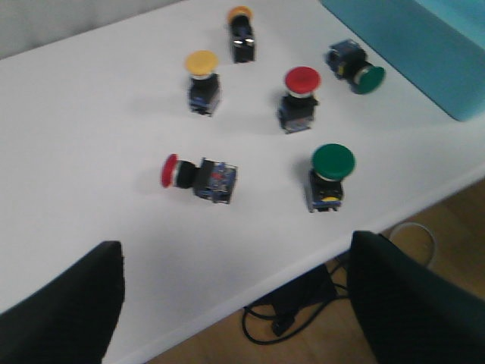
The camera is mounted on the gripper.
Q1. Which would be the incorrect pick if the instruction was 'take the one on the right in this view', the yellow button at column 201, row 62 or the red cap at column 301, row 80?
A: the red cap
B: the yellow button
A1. B

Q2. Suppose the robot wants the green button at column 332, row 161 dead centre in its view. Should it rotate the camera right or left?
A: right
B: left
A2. A

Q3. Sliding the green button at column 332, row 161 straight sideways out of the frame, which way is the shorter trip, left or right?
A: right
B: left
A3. A

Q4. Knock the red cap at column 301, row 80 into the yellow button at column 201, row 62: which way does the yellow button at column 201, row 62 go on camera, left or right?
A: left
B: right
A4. A

